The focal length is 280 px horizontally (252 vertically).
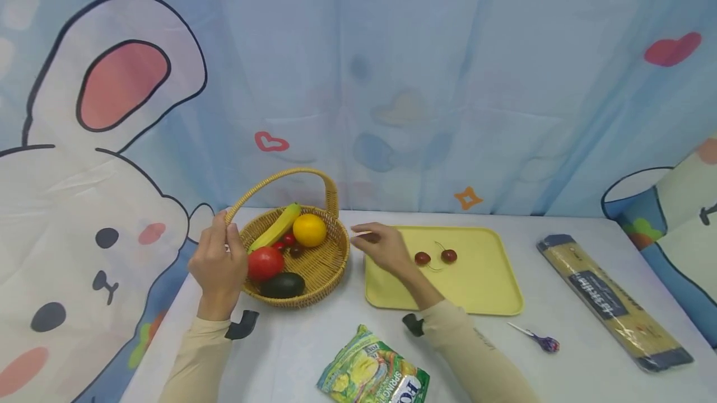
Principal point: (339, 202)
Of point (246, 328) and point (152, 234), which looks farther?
point (152, 234)

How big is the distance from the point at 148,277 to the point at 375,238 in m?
0.467

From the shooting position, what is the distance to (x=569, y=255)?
0.583 metres

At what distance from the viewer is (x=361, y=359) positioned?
1.546 ft

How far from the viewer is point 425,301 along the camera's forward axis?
420 millimetres

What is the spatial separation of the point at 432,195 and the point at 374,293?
0.295m

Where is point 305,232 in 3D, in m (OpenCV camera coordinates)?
(-0.077, 0.075, 0.615)

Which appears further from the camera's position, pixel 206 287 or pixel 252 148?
pixel 252 148

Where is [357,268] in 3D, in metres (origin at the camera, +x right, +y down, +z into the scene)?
(0.040, 0.167, 0.624)

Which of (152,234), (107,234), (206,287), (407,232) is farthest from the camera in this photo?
(407,232)

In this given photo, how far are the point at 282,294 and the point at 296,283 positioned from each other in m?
0.034

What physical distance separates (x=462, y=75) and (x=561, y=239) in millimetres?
463

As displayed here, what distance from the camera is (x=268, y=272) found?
0.572 metres

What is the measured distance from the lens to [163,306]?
0.605m

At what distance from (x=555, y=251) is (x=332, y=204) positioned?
0.492 metres

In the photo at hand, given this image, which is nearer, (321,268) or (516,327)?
(516,327)

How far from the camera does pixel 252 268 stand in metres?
0.566

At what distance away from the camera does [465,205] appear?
2.240ft

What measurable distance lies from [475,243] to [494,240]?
1.79 inches

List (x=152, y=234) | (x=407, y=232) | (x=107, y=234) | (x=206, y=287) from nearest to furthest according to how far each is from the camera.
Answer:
(x=206, y=287)
(x=107, y=234)
(x=152, y=234)
(x=407, y=232)

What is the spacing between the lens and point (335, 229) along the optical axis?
64.9 centimetres

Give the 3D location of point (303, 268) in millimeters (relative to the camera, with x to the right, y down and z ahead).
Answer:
(-81, 168, 627)

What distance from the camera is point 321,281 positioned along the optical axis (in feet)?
1.969
